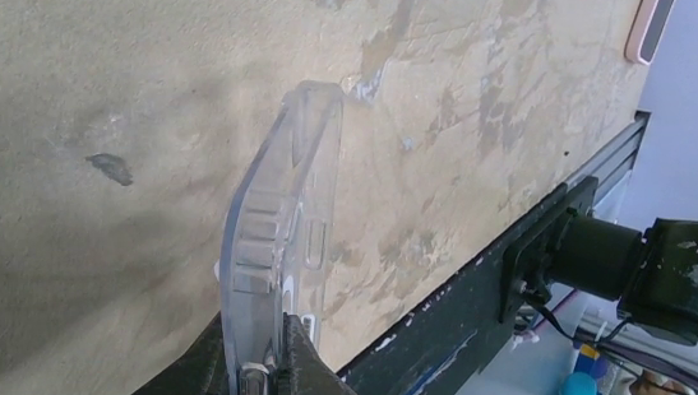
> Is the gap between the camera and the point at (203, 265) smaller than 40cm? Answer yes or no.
yes
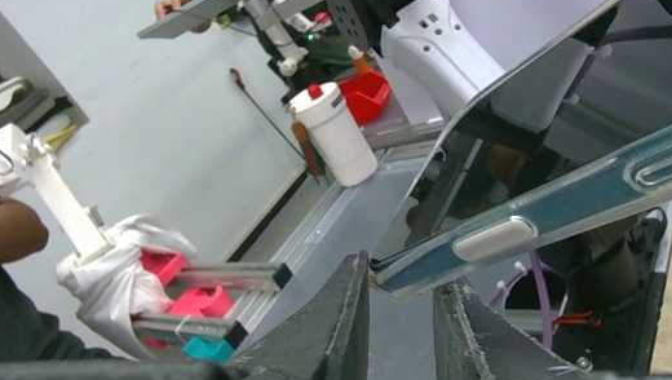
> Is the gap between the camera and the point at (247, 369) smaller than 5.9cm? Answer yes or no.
no
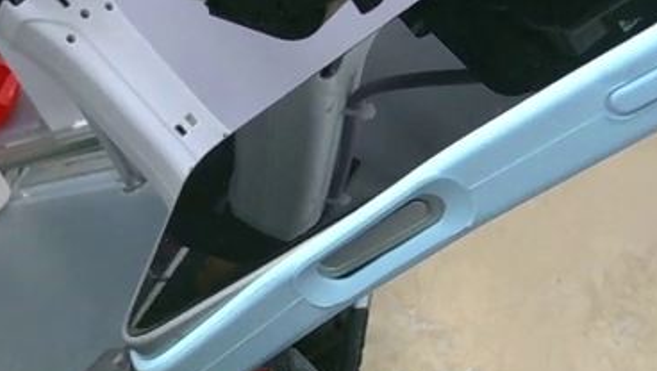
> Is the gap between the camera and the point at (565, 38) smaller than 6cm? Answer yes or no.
no
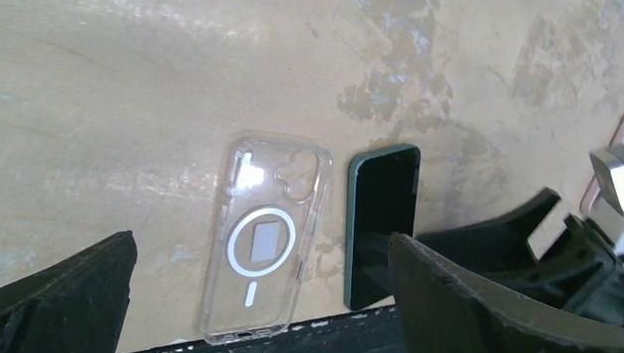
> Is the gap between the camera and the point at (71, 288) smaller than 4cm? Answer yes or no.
no
